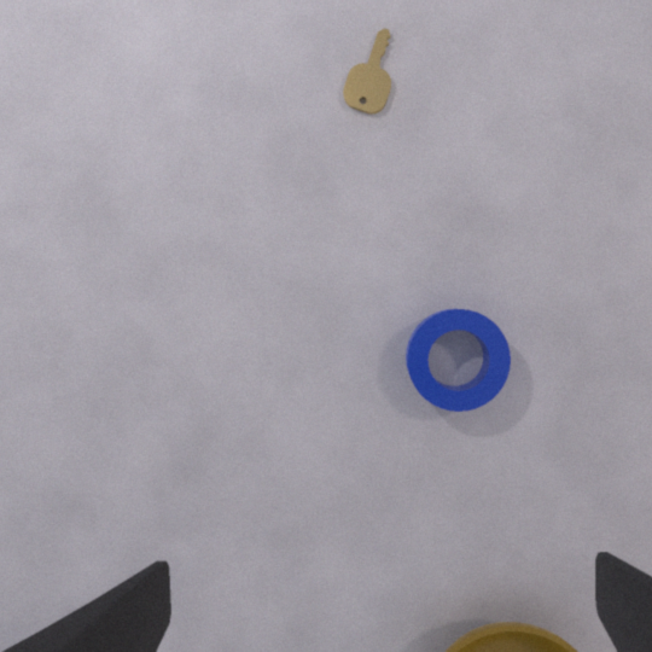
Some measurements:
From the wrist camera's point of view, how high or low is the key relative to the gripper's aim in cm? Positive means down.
-18.4

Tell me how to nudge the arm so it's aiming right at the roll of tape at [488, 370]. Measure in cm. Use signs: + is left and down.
[-5.8, -2.9]

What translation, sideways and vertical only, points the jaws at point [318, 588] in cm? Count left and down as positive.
[+3.4, +9.8]

